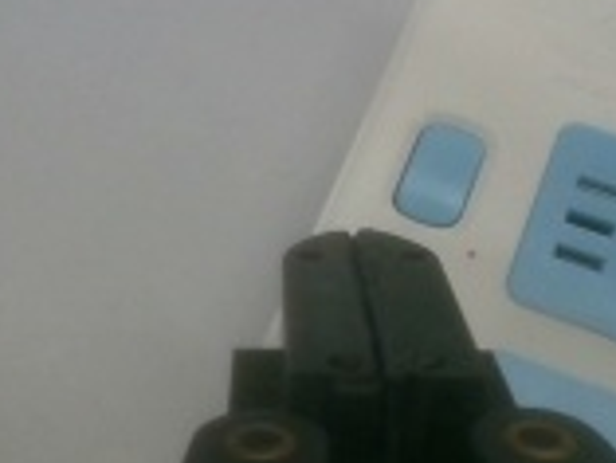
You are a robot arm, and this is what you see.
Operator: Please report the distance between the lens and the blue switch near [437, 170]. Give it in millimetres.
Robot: 143 mm.
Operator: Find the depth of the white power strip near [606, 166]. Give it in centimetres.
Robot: 14.2 cm.
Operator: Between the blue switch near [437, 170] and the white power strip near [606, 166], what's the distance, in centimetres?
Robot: 2.7 cm.
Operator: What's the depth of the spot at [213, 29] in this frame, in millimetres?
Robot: 190 mm.
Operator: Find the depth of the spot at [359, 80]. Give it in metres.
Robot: 0.184 m.
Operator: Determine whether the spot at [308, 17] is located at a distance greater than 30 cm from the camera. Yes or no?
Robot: No.
